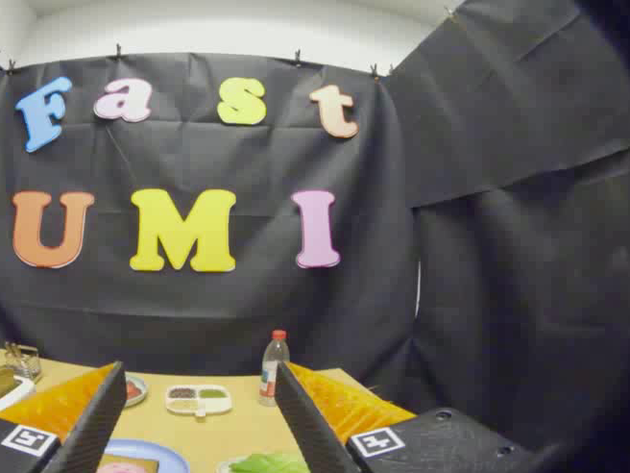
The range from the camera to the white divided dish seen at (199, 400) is 0.613 metres.
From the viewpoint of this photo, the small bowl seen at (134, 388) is 0.590 metres away.
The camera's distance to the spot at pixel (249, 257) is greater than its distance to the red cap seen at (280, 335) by 0.352 metres.
